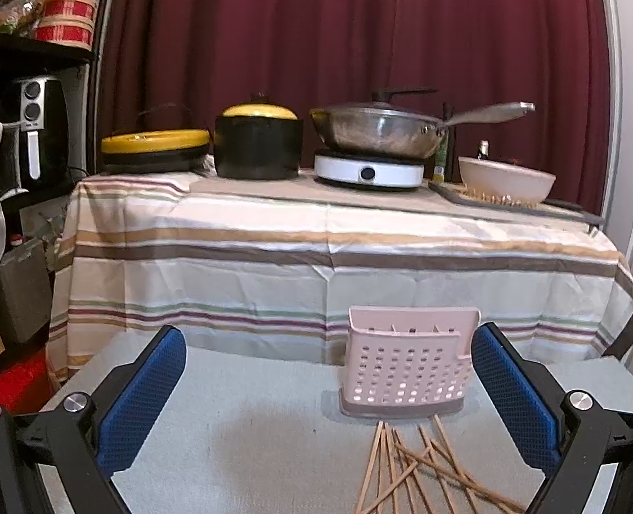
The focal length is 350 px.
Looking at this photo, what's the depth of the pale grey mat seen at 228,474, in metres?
Around 0.341 m
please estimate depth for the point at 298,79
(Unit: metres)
Around 1.014 m
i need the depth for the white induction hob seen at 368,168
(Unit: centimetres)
Around 66.9 cm
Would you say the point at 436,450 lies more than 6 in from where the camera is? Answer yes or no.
Yes
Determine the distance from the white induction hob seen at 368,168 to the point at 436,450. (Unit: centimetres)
Around 52.0 cm
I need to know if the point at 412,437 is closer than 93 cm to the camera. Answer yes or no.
Yes
